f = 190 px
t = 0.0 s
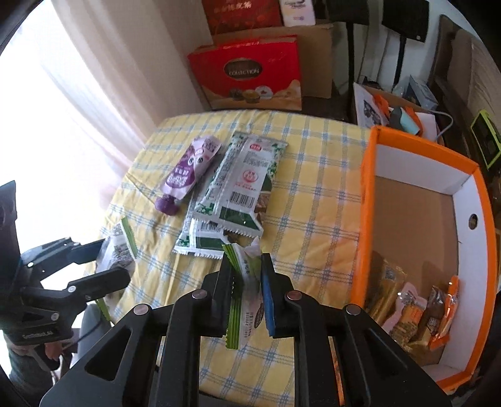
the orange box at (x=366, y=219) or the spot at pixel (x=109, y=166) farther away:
The spot at pixel (x=109, y=166).
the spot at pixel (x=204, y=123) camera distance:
32 cm.
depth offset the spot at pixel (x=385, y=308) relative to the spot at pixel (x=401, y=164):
-4 cm.
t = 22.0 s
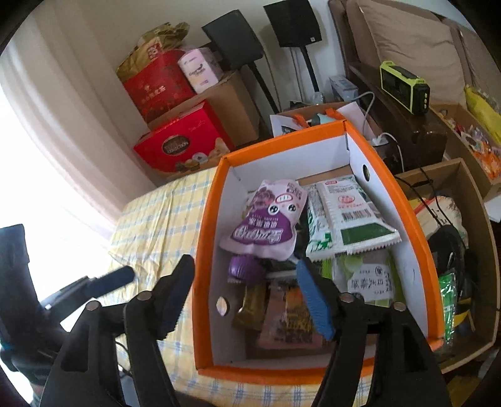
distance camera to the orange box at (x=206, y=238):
19 cm.
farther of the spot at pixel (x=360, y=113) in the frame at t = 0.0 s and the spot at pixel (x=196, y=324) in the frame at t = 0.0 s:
The spot at pixel (x=360, y=113) in the frame at t = 0.0 s.
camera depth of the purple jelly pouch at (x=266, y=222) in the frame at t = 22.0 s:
19 cm.
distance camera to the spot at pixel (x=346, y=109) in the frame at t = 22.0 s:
56 cm.
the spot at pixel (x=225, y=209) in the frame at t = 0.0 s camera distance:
20 cm.
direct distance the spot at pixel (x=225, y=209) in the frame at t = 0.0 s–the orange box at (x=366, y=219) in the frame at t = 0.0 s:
14 cm.
